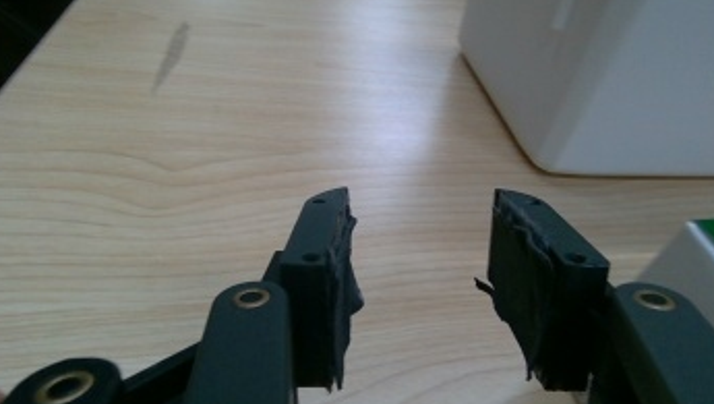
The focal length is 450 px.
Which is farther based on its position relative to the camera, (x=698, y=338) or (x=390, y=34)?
(x=390, y=34)

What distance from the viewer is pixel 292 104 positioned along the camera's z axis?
261 millimetres

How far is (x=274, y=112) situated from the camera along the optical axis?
0.830 ft

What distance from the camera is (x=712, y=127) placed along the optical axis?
215mm

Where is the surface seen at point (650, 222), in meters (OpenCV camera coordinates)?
(0.149, 0.010, 0.219)

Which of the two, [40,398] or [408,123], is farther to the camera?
[408,123]

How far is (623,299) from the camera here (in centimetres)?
6.8

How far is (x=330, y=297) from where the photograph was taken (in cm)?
7.9

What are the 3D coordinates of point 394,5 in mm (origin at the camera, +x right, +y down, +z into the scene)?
(33, -172, 398)

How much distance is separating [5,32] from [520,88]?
1.257m

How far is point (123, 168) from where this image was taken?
0.674ft

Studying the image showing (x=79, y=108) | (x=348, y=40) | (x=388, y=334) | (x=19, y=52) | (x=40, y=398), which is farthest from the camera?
(x=19, y=52)

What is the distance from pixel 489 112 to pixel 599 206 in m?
0.091

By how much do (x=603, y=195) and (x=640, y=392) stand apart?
0.650 feet

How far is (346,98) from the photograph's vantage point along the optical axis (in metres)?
0.273

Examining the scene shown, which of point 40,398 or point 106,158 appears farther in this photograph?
point 106,158

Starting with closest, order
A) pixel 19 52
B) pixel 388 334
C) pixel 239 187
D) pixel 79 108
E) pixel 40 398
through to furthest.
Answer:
pixel 40 398
pixel 388 334
pixel 239 187
pixel 79 108
pixel 19 52

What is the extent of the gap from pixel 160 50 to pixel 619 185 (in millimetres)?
284

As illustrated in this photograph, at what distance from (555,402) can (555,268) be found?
0.308ft

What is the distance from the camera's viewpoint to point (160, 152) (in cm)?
21.7

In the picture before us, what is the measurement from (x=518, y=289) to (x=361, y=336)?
78mm

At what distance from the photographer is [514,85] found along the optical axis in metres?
0.249

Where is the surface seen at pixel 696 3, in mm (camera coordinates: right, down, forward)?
(129, -76, 167)
